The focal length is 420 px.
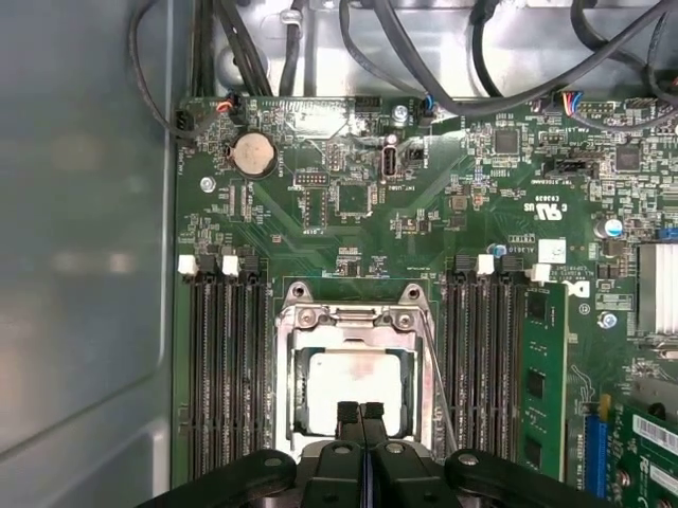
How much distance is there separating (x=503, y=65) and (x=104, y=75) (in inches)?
7.36

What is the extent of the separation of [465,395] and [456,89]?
15.5 centimetres

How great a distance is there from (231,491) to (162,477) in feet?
0.456

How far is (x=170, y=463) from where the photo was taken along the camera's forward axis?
0.208 metres

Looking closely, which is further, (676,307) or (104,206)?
(676,307)

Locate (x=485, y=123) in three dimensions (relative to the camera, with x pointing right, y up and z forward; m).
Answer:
(0.073, 0.066, 0.204)

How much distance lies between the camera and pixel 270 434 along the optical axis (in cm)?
20.5

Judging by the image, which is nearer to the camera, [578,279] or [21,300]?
[21,300]

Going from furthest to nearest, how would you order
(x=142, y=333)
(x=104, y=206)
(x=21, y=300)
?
(x=142, y=333) → (x=104, y=206) → (x=21, y=300)

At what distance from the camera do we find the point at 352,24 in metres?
0.220

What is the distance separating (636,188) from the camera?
200 mm

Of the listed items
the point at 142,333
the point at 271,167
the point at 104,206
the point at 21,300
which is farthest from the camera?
the point at 271,167

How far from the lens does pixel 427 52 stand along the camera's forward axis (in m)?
0.219

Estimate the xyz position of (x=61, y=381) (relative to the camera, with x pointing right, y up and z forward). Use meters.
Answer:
(-0.088, -0.039, 0.133)

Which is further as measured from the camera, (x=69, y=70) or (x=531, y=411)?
(x=531, y=411)

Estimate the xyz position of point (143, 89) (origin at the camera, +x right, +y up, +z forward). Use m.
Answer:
(-0.079, 0.070, 0.171)

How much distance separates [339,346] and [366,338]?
0.013m

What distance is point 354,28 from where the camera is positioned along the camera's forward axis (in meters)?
0.220

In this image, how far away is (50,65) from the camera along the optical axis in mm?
126

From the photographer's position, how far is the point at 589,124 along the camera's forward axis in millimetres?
186

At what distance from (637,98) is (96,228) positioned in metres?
0.247

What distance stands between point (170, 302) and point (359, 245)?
0.097 m

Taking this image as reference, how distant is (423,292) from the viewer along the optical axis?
0.203 m
